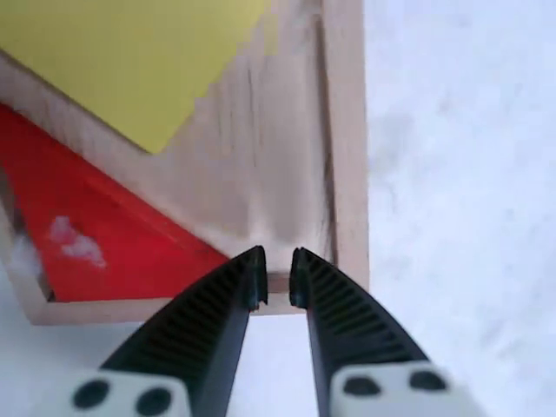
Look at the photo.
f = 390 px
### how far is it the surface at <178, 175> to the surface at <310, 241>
Around 0.053 metres.

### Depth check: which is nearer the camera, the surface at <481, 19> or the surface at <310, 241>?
The surface at <481, 19>.

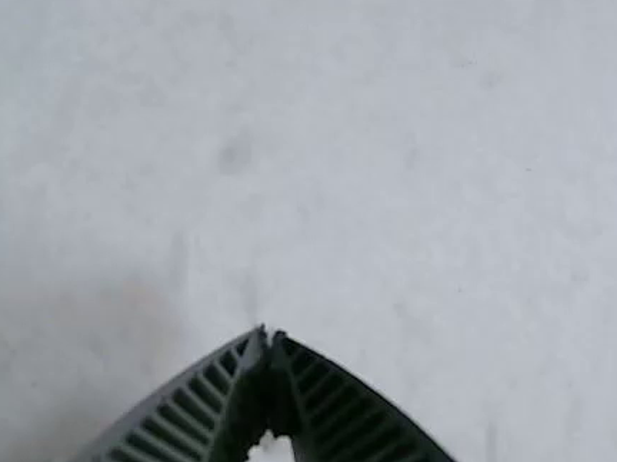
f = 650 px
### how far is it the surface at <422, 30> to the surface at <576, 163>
Around 0.060 metres.

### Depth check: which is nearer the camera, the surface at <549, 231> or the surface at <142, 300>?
The surface at <142, 300>.

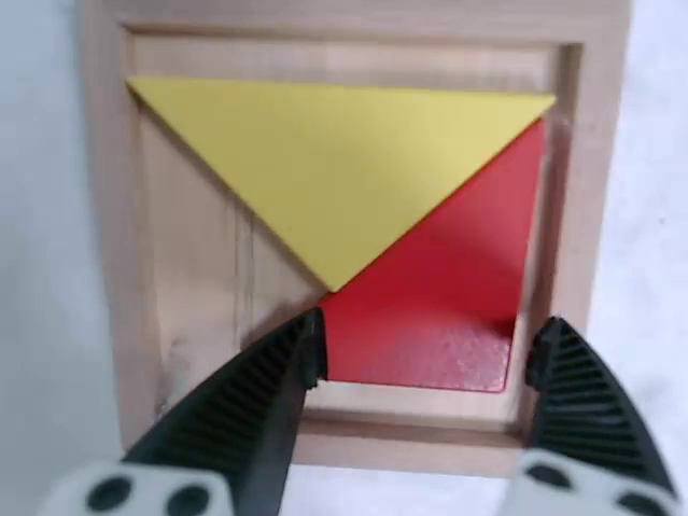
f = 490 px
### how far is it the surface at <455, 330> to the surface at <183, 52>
Around 0.110 metres.

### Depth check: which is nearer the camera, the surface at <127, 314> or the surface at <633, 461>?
The surface at <633, 461>.

